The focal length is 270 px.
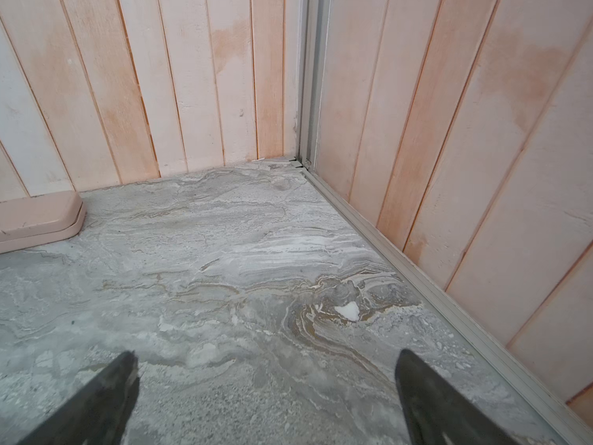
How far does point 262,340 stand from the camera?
0.735 ft

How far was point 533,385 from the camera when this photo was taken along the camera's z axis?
22.4cm

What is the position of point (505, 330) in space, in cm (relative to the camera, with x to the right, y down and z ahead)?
(18.5, 9.0, 26.3)

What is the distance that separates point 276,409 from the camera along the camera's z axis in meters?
0.19

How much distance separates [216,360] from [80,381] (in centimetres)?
10.0

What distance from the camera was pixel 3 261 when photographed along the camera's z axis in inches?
10.43

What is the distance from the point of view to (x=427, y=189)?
0.32m

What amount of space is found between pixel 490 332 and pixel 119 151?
53.3 cm

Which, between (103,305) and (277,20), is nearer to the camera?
(103,305)

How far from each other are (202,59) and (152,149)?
160 millimetres

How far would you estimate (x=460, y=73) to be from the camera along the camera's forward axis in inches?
10.31

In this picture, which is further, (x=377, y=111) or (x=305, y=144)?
(x=305, y=144)

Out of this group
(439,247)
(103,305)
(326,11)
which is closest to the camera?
(103,305)

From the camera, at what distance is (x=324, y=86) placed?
1.486 ft

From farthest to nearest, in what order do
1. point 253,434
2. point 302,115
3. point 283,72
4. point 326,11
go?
point 302,115 → point 283,72 → point 326,11 → point 253,434

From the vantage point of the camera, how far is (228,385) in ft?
0.64

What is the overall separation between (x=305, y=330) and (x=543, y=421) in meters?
0.17

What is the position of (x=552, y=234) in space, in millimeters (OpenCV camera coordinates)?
(191, 8, 224)

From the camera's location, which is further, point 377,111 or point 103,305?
point 377,111

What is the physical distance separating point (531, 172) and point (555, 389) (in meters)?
0.16

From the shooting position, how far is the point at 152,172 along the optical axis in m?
0.44

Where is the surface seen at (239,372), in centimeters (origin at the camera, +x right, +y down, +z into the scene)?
(-4.5, 10.7, 20.2)

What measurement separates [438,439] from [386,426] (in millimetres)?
122
